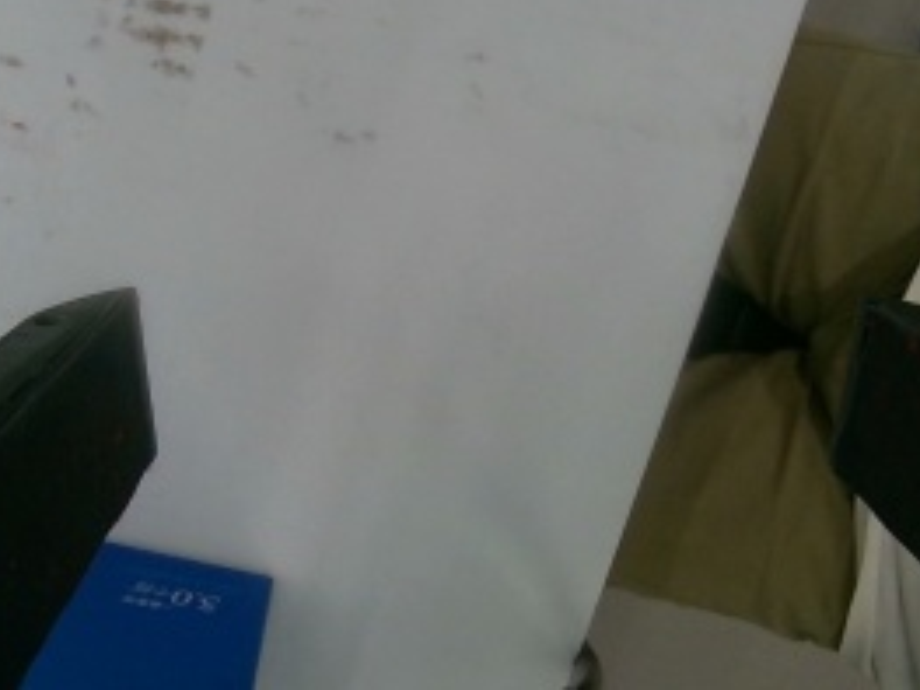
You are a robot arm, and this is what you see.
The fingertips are 189 millimeters off the table.
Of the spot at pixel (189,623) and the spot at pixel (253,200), the spot at pixel (253,200) is lower.
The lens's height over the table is 300 millimeters.
